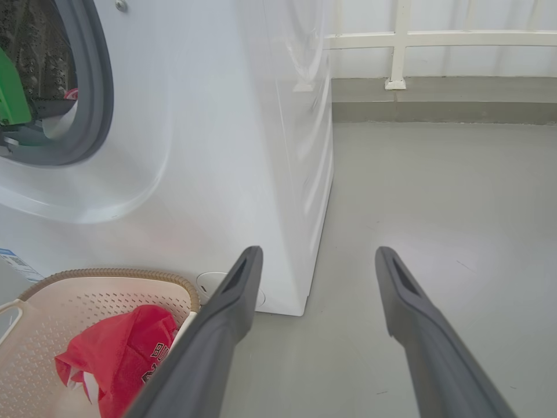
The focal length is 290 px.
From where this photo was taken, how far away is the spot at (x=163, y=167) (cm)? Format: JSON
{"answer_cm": 31.2}

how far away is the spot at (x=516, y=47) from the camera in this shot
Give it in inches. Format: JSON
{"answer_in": 37.3}

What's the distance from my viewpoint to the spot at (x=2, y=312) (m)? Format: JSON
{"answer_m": 0.407}

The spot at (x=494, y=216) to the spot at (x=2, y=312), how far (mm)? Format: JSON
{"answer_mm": 896}

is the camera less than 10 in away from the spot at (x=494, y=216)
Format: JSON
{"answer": false}

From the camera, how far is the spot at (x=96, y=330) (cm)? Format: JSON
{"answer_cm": 42.1}

